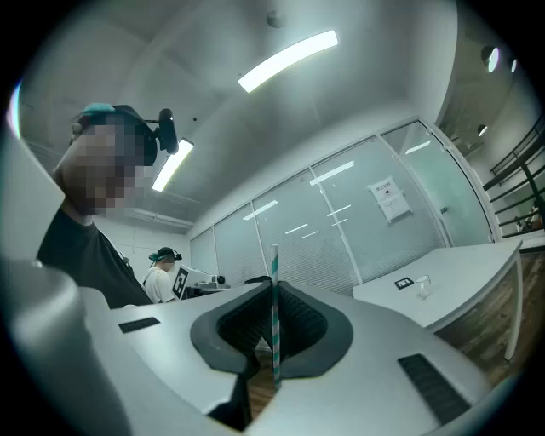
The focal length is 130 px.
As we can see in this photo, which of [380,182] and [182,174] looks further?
[182,174]

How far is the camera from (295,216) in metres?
1.751

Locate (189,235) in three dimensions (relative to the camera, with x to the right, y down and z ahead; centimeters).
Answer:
(-232.6, 49.1, 309.0)

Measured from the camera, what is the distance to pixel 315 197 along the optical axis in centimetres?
167.2

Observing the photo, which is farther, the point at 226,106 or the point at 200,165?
the point at 200,165

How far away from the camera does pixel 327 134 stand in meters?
1.771

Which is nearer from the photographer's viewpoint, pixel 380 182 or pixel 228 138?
pixel 380 182

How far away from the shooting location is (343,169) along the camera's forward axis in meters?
1.558

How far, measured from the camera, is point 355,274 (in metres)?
1.227

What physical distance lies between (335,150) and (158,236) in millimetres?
4133

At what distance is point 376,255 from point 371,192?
2.392 feet

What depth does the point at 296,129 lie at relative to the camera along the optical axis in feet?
6.859

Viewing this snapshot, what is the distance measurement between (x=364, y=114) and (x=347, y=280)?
2489 millimetres

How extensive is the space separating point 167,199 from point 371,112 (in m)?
4.736

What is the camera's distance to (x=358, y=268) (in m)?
1.237

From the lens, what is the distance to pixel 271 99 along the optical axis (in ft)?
5.566

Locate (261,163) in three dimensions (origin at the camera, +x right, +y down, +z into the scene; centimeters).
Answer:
(-25.7, -102.4, 231.1)

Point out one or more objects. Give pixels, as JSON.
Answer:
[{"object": "straw", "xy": [274, 318]}]
